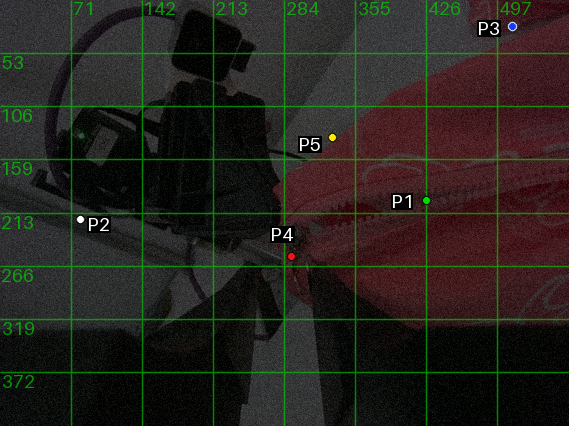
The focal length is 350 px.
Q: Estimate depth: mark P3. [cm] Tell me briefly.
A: 34.6 cm from the camera.
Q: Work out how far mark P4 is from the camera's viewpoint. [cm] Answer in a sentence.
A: The depth is 16.5 cm.
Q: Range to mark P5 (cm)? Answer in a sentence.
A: I'd estimate 54.4 cm.
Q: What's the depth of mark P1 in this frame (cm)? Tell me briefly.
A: Somewhere near 14.9 cm.
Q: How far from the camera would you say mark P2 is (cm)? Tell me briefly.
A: 71.2 cm, roughly.
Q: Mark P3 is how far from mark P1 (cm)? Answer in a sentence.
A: That's roughly 31.6 cm.
